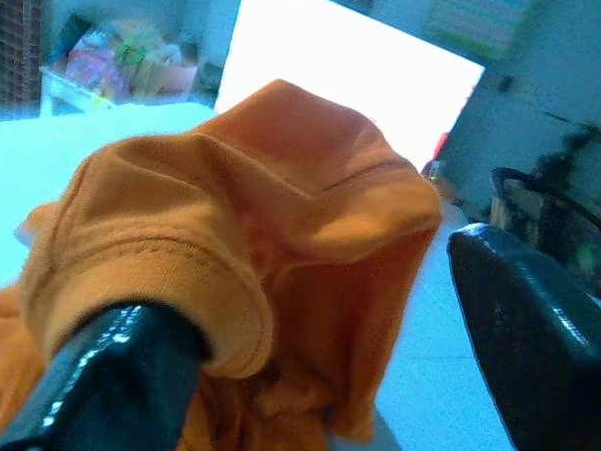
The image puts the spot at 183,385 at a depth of 7.4 cm.
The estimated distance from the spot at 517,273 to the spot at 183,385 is 6.4 cm.
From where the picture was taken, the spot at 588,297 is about 6.4 cm away.
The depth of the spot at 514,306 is 7.1 cm.
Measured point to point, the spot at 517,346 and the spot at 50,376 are 7.7 cm apart.
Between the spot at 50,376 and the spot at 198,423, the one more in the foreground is the spot at 50,376.
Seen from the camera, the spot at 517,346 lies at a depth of 7.0 cm.
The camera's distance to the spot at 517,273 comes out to 7.2 cm.
